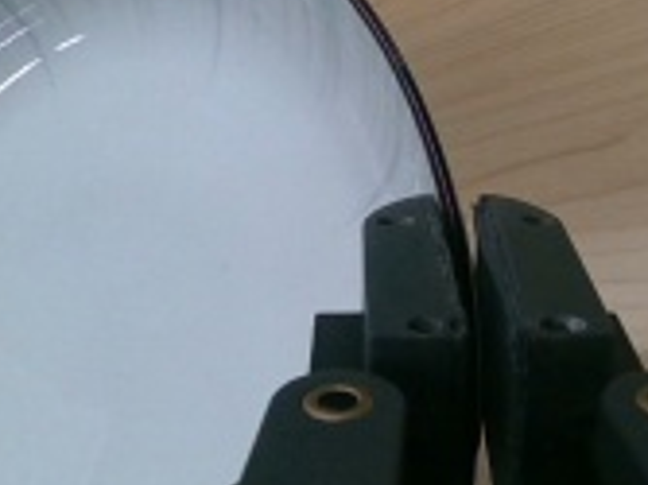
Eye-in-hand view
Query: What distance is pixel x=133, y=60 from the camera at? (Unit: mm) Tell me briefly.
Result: About 178 millimetres from the camera.
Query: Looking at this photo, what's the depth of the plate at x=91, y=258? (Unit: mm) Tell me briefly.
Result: Estimated at 181 millimetres.
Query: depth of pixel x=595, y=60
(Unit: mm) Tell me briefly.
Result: It's 245 millimetres away.
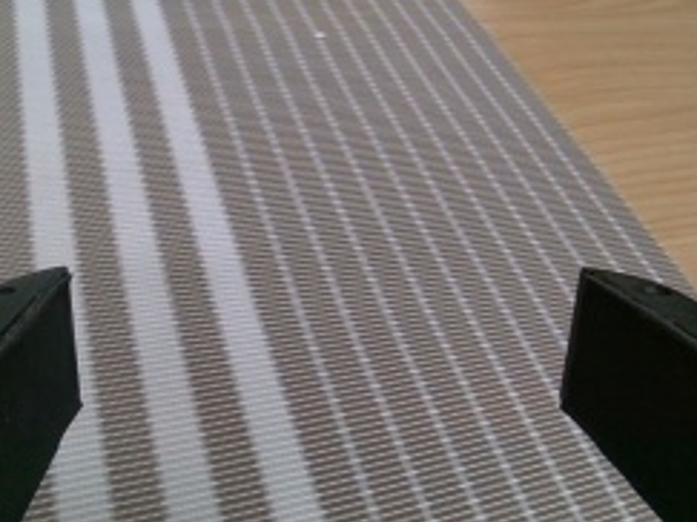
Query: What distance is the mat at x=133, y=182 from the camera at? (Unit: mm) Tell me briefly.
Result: About 185 millimetres from the camera.
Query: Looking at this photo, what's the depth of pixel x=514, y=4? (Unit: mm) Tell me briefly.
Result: Estimated at 333 millimetres.
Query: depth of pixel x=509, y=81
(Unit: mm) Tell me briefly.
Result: It's 281 millimetres away.
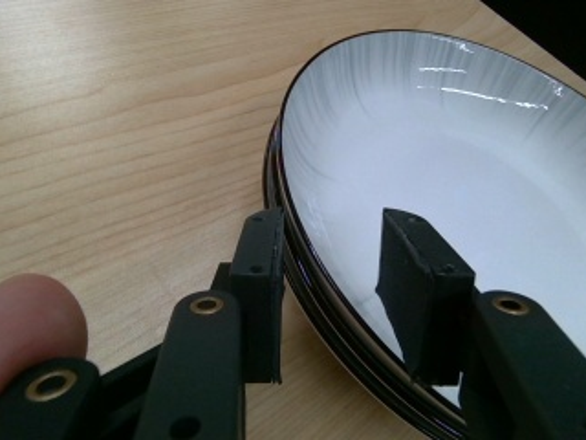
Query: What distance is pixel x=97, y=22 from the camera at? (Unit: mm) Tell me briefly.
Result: About 203 millimetres from the camera.
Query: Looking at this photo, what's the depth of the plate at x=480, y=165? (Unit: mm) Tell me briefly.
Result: Estimated at 196 millimetres.
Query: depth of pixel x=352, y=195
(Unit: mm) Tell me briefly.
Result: It's 160 millimetres away.
